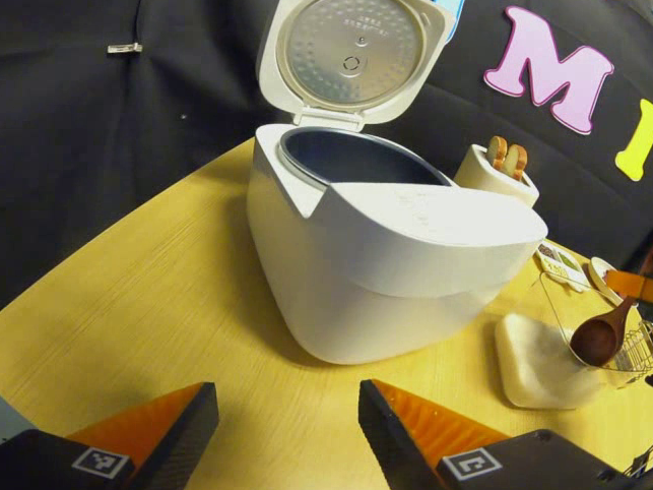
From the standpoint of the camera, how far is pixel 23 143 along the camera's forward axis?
1.402 feet

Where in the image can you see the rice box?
(531, 361)

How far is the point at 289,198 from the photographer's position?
25.0cm

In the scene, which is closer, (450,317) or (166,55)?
(450,317)

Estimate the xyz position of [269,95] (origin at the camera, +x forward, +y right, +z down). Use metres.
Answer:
(0.353, -0.064, -0.208)

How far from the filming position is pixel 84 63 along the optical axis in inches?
18.58

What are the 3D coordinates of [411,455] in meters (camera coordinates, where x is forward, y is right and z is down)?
(0.083, 0.031, 0.078)

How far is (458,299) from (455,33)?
2.373 feet

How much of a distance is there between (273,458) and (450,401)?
0.195 meters

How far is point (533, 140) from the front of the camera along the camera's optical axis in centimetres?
67.3

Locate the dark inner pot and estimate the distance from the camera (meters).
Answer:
(355,160), 0.426 meters

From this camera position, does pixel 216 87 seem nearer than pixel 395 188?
No

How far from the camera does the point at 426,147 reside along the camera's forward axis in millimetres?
746

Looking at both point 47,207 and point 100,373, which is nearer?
point 100,373

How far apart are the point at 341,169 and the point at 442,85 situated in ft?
1.520

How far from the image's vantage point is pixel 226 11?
0.572 m

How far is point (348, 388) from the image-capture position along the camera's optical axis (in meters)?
0.283

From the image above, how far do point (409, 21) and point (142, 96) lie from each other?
69.5 centimetres

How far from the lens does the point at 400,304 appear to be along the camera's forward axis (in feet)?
0.691

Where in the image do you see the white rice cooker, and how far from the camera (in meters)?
[384,264], 0.186 meters
